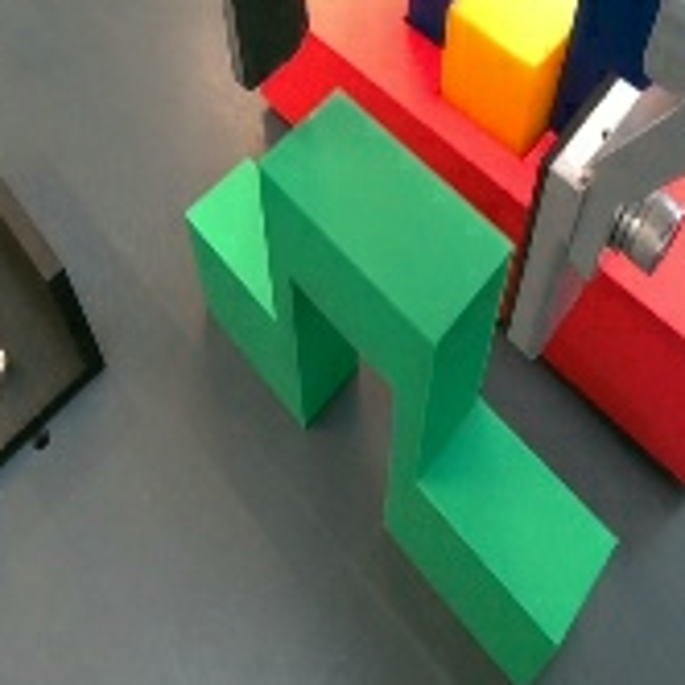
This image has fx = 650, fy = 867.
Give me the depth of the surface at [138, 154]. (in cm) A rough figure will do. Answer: Its depth is about 30 centimeters.
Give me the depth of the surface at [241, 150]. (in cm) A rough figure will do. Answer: Its depth is about 31 centimeters.
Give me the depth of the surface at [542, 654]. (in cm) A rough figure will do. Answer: Its depth is about 18 centimeters.
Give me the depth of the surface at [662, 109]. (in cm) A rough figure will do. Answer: Its depth is about 9 centimeters.
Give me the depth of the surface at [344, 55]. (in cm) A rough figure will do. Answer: Its depth is about 25 centimeters.
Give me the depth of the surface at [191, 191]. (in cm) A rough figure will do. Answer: Its depth is about 30 centimeters.
